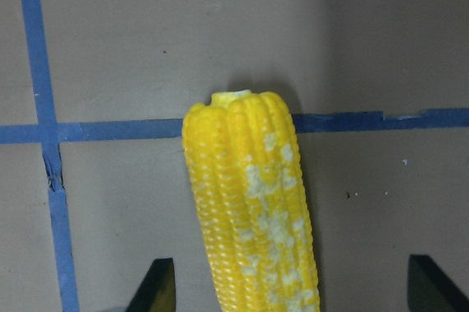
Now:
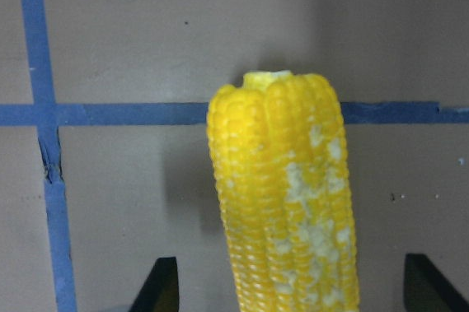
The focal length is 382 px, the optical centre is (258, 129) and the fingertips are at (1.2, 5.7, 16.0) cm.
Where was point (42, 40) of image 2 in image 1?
[44, 70]
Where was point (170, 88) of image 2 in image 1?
[153, 107]
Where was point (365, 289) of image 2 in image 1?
[331, 275]
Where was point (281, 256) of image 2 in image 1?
[245, 243]
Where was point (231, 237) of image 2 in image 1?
[205, 231]
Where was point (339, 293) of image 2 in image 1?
[296, 274]
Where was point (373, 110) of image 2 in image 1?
[327, 120]
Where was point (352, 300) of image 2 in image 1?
[309, 280]
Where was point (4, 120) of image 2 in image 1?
[13, 138]
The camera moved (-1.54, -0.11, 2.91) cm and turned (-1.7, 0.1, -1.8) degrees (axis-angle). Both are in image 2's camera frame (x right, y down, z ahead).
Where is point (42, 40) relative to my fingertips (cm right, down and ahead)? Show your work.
Match in image 1: (44, 70)
Lens distortion: small, but the parallax is too slight for a reliable depth
Depth by eye: about 16.6 cm
Right of the camera = (x - centre x) * depth / focal length = (42 - 258) * 16.6 / 382 = -9.4 cm
Down from the camera = (y - centre y) * depth / focal length = (40 - 129) * 16.6 / 382 = -3.9 cm
From the fingertips = (right, down, depth) - fingertips = (-9.4, -3.9, 16.6) - (1.2, 5.7, 16.0) = (-10.6, -9.6, 0.6) cm
Between the fingers? no
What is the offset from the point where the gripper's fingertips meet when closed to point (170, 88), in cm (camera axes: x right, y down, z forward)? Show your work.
Match in image 1: (153, 107)
Lens distortion: small
Without the rotation = (153, 107) rotated by (1.7, -0.1, 1.8) degrees = (153, 92)
Shift in x = 153 - 170 = -17 px
Pixels from centre = 153 - 258 = -105 px
Depth = (focal length * move right - pixels from centre * move ahead) / shift = (382 * (-1.54) - (-105) * 2.91) / (-17) = (-588.28 - (-305.55)) / (-17) = -282.73 / (-17) = 16.6 cm
Right of the camera = (x - centre x) * depth / focal length = (170 - 258) * 16.6 / 382 = -3.8 cm
Down from the camera = (y - centre y) * depth / focal length = (88 - 129) * 16.6 / 382 = -1.8 cm
From the fingertips = (right, down, depth) - fingertips = (-3.8, -1.8, 16.6) - (1.2, 5.7, 16.0) = (-5.0, -7.5, 0.6) cm
Between the fingers? no
